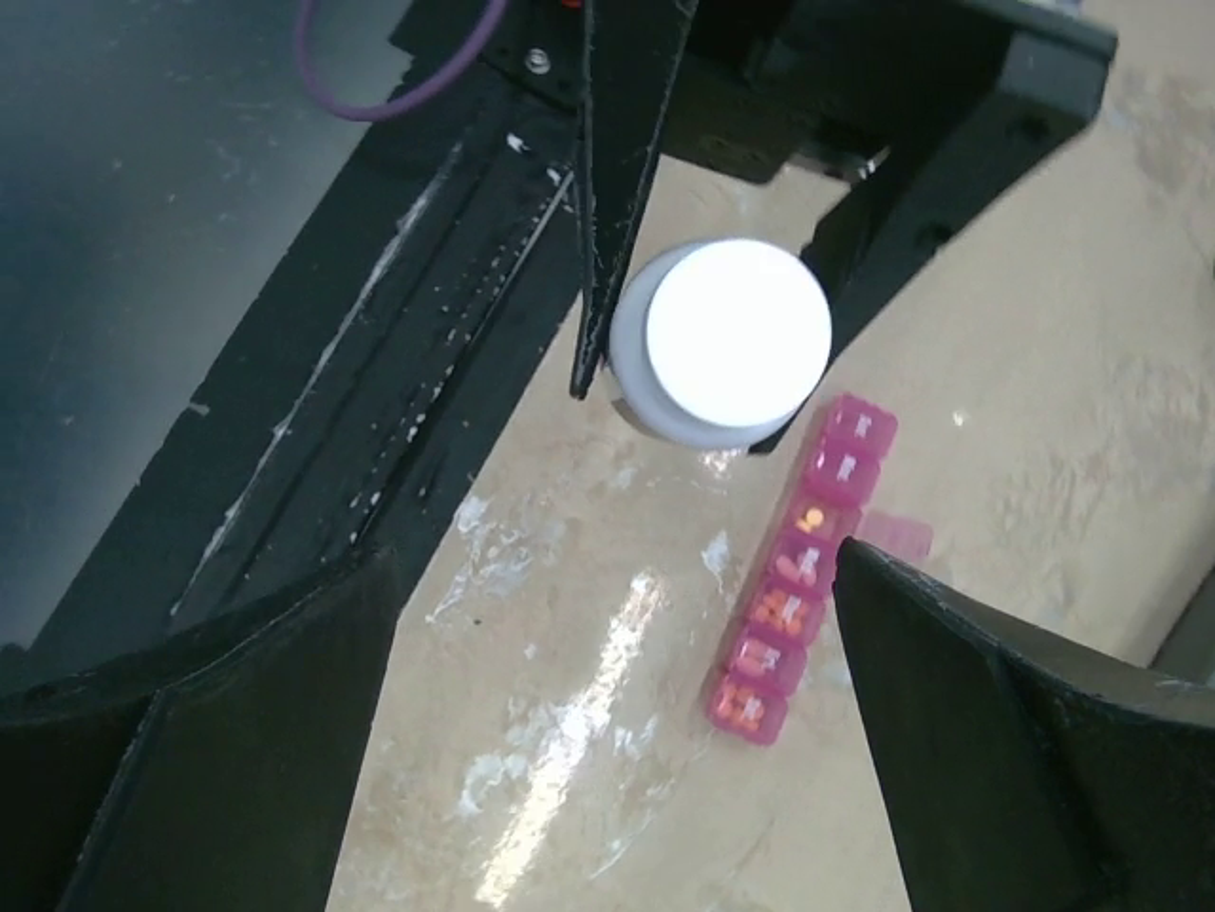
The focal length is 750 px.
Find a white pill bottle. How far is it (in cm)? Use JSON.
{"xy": [718, 346], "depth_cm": 15.2}
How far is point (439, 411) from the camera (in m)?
0.417
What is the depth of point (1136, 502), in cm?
46.9
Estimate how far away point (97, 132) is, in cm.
40.1
